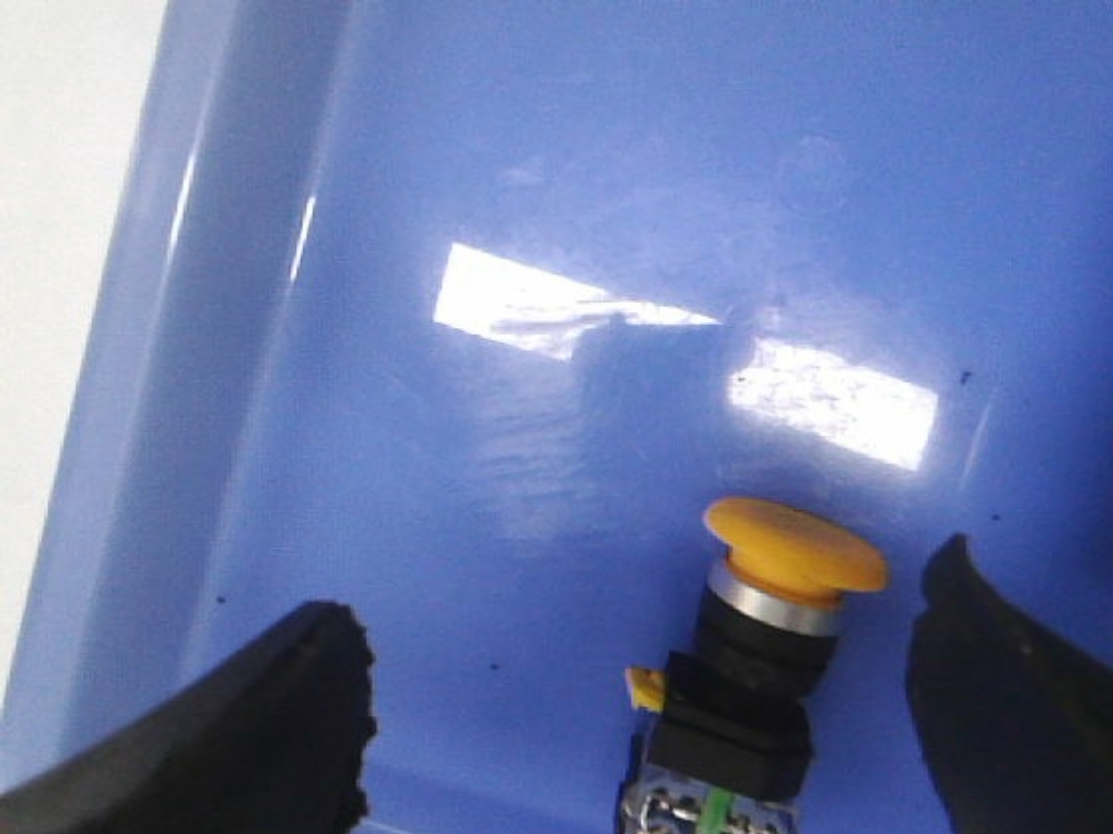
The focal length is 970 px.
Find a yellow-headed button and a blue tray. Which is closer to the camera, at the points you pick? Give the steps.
Yellow-headed button: at (793, 556), depth ≈ 18.7 cm
Blue tray: at (484, 287), depth ≈ 21.8 cm
Comparison: 18.7 < 21.8
Closer: yellow-headed button
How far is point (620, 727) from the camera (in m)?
0.226
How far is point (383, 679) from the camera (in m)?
0.228
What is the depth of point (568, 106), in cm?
21.5
